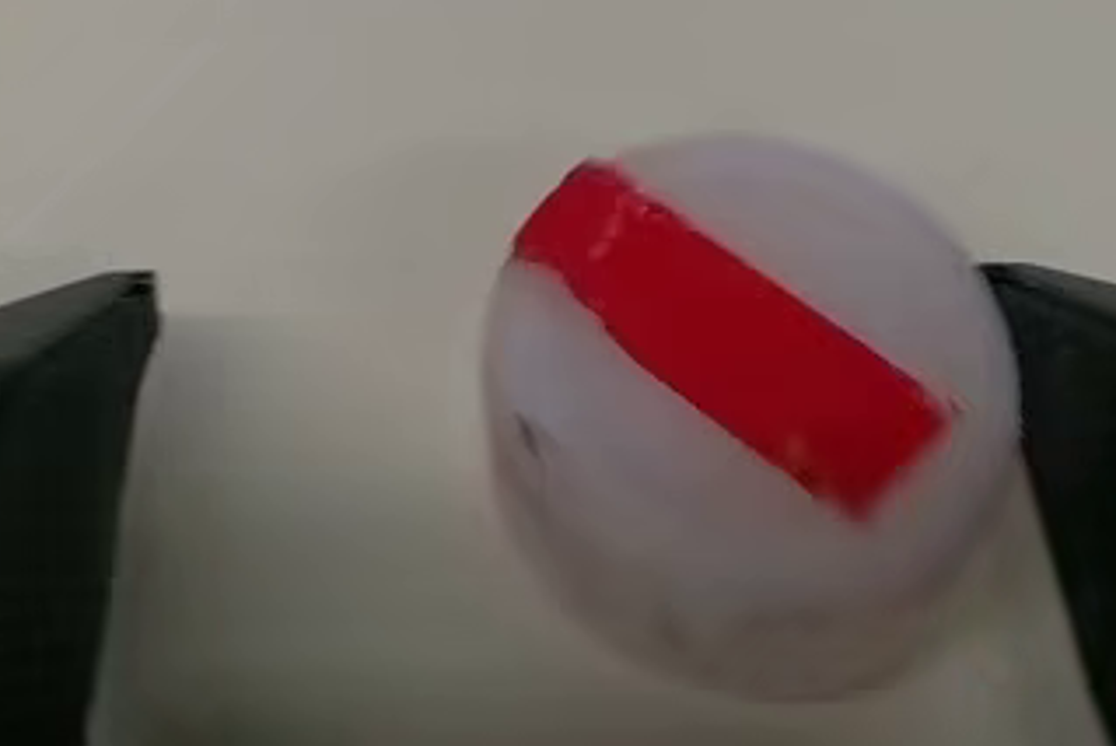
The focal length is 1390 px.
<question>What's the depth of the white cap in this frame?</question>
<answer>8.4 centimeters</answer>
<question>Can you estimate how wide the white cap actually is?</question>
<answer>3.4 centimeters</answer>
